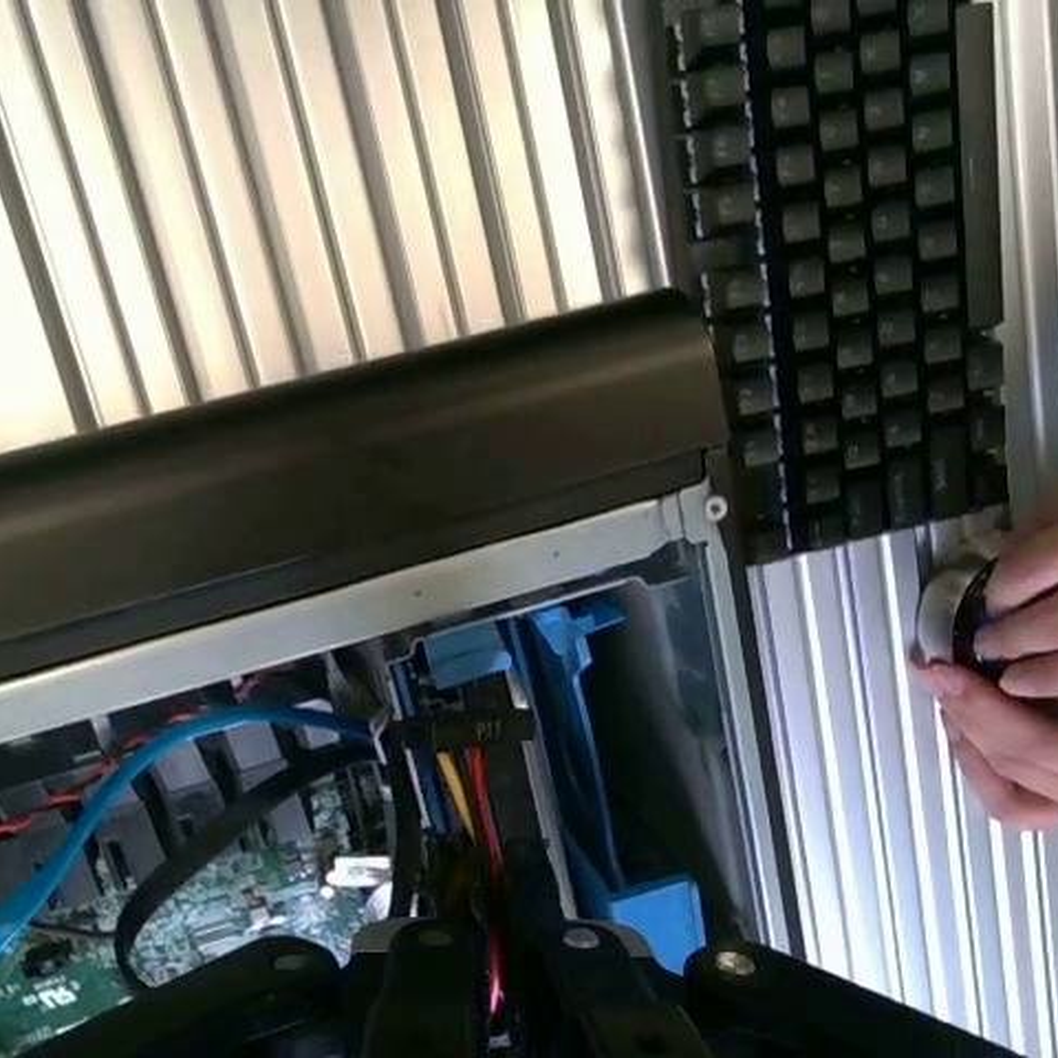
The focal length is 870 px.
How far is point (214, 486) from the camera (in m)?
0.155
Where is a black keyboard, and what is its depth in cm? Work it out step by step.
Pixel: (838, 254)
Edges: (680, 283), (1000, 272)
Size in the image = √((1000 - 680)² + (283 - 272)²) = 320 px
Actual size ≈ 12.3 cm
Distance = focal length × actual size / size in the image = 870 × 12.3 / 320 = 33.4 cm
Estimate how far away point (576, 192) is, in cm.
32.7
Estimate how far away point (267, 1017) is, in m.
0.092
